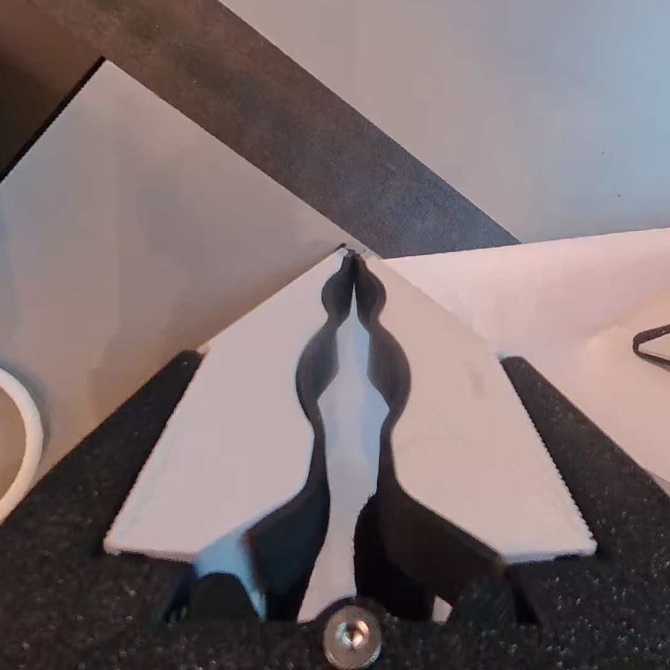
Question: I'm trying to tell which is farther from the camera, the spot at pixel [496, 14] or the spot at pixel [560, 454].
Answer: The spot at pixel [496, 14].

Question: Say whether the spot at pixel [368, 631] is located less than 10 cm from the camera that shot this.
Answer: Yes.

Question: Which sits in front relative to the camera, the spot at pixel [41, 574] or the spot at pixel [164, 67]?
Answer: The spot at pixel [41, 574].

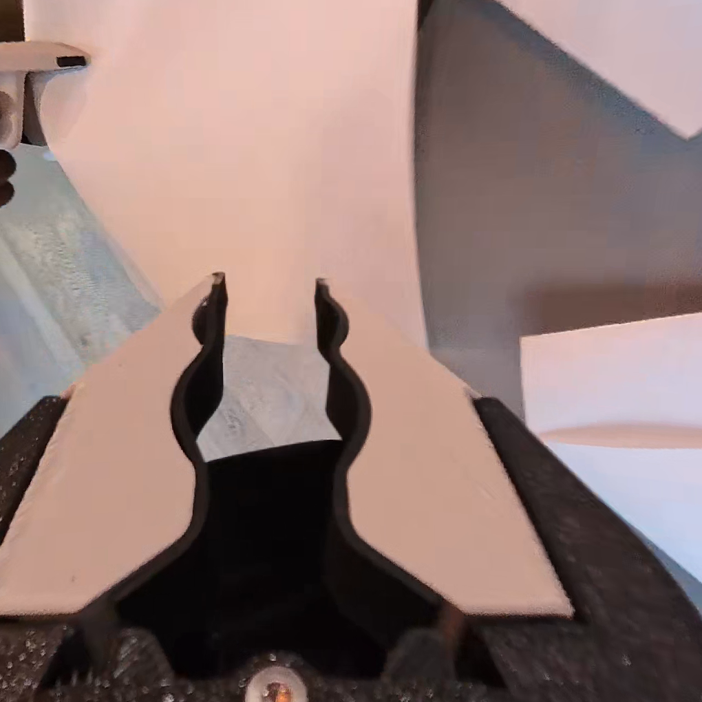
Question: I'm trying to tell which is farther from the camera, the spot at pixel [181, 154] or the spot at pixel [658, 614].
Answer: The spot at pixel [181, 154].

Question: Say whether the spot at pixel [278, 347] is located less than 100 cm from the camera that shot this.
Answer: No.

Question: Which sits in front relative to the camera, the spot at pixel [297, 679] or the spot at pixel [447, 318]?
Answer: The spot at pixel [297, 679].

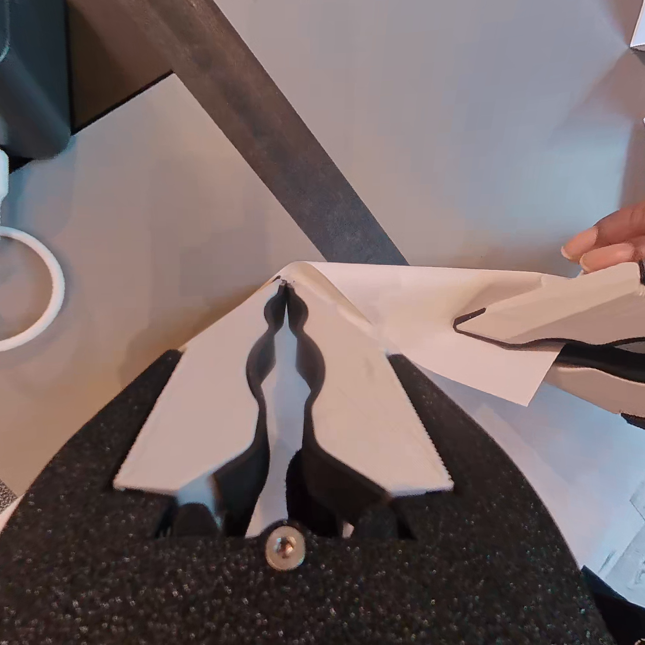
Question: I'm trying to tell which is farther from the camera, the spot at pixel [372, 446] or the spot at pixel [297, 388].
Answer: The spot at pixel [297, 388].

Question: Say whether the spot at pixel [95, 534] is located less than 2 cm from the camera that shot this.
Answer: No.

Question: Which sits in front relative to the camera, the spot at pixel [642, 162] or the spot at pixel [329, 220]?
Answer: The spot at pixel [329, 220].

